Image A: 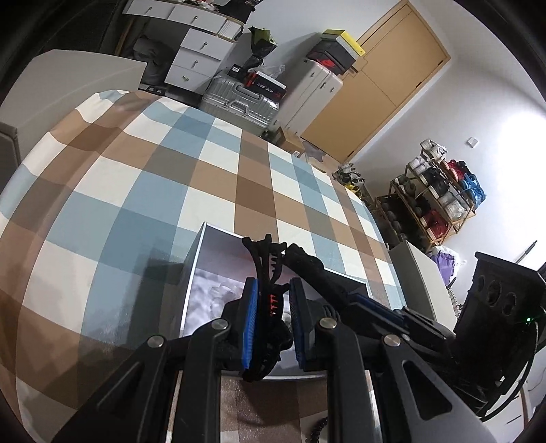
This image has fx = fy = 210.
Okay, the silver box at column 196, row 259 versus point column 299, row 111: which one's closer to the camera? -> The silver box at column 196, row 259
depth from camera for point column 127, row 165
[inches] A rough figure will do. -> 8 in
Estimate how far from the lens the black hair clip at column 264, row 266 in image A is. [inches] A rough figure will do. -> 5 in
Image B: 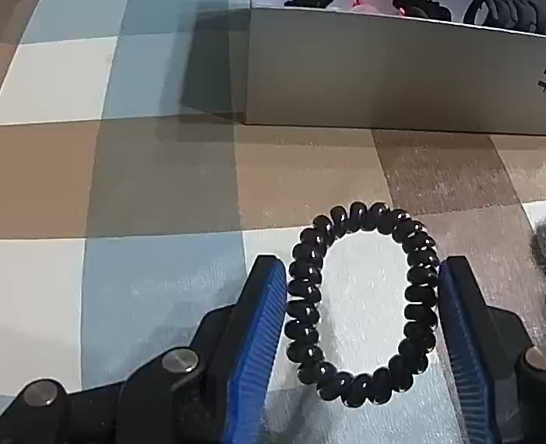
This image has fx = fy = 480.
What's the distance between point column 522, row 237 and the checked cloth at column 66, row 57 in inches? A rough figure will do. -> 10 in
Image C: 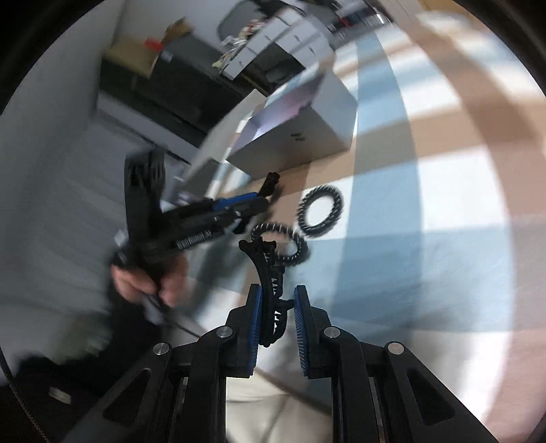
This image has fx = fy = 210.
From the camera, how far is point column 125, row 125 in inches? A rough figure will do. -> 90 in
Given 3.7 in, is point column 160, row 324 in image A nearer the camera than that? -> Nope
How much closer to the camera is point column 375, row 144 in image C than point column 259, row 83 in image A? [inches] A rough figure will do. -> 34 in
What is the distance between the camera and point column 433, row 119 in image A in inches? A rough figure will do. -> 56 in
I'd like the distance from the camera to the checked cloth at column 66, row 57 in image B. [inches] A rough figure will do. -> 9 in
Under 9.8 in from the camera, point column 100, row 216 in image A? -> Yep
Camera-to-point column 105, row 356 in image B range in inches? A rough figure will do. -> 6 in
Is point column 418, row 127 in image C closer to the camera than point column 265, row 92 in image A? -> Yep
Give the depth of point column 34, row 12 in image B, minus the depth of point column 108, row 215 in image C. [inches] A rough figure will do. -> -88 in
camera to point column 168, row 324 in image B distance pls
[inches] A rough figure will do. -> 7 in
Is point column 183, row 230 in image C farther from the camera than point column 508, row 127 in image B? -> Nope
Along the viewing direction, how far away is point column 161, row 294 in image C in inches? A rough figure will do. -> 9 in
